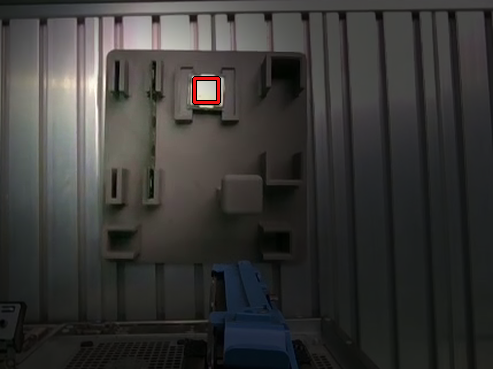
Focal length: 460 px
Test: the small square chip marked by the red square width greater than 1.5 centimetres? Yes.
